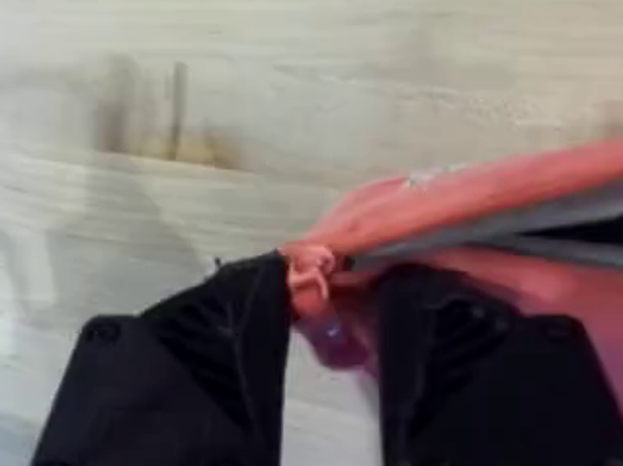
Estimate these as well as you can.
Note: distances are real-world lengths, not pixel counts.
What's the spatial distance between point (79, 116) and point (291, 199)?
around 12.2 cm

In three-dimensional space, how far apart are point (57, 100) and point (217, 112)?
around 9.2 cm

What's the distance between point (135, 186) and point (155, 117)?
around 3.3 cm

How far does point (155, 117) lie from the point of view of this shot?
around 33.5 cm

